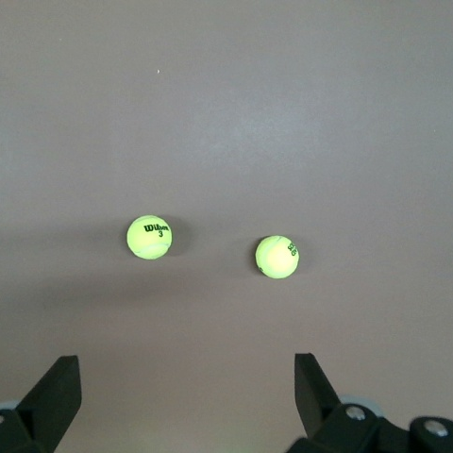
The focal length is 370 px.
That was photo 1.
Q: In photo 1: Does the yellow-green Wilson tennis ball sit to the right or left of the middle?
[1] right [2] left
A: [2] left
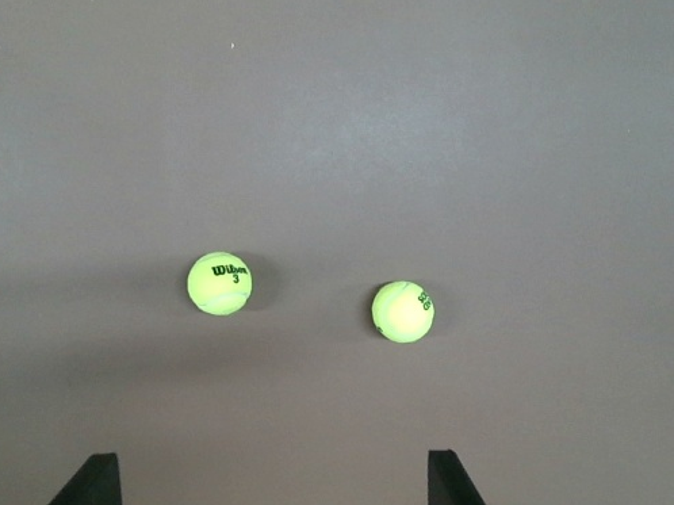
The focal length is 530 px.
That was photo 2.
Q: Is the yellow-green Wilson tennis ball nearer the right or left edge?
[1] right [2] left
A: [2] left
